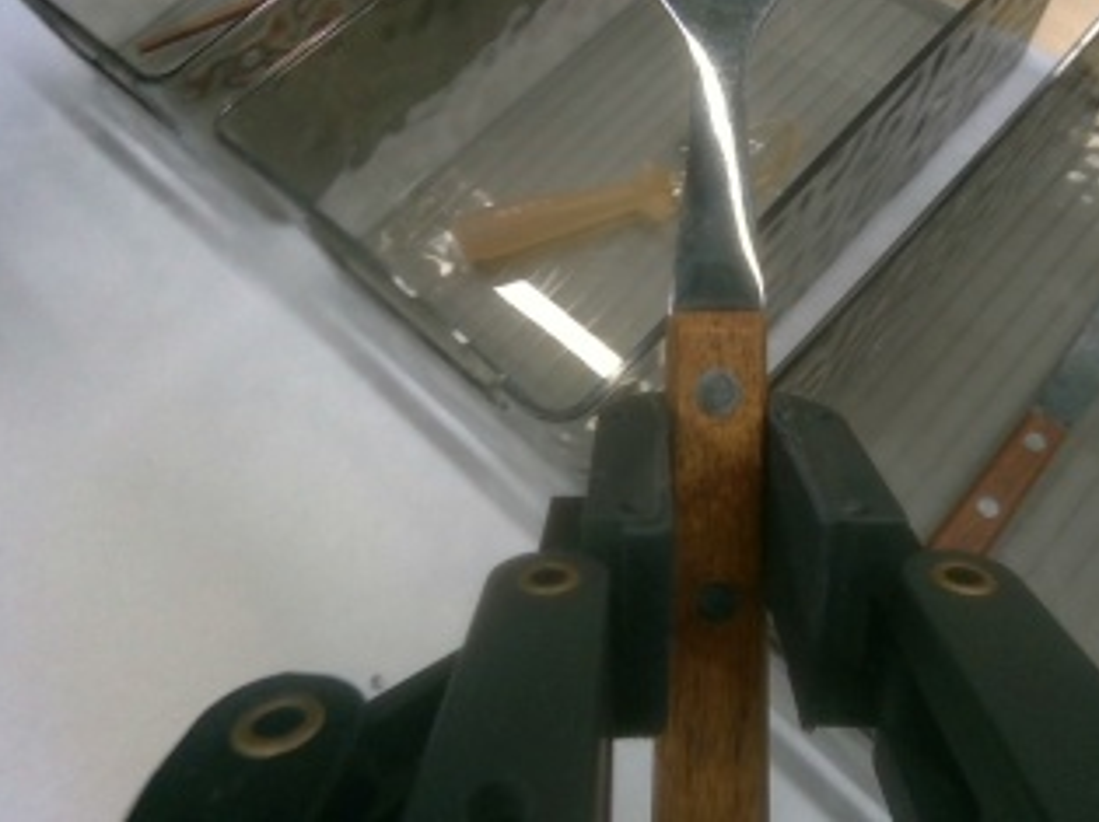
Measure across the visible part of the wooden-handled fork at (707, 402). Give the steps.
True size ≈ 1.1 cm
Opposite edges: (670, 402), (768, 402)
Size in pixels = 768 - 670 = 98 px
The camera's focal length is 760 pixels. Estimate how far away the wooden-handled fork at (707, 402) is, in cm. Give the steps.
Depth = focal length × true size / size in pixels = 760 × 1.1 / 98 = 8.5 cm
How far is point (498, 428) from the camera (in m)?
0.27
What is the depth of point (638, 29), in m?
0.33
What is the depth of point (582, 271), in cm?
28.5
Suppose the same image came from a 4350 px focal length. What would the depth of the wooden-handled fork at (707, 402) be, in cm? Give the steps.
Depth = focal length × true size / size in pixels = 4350 × 1.1 / 98 = 48.8 cm
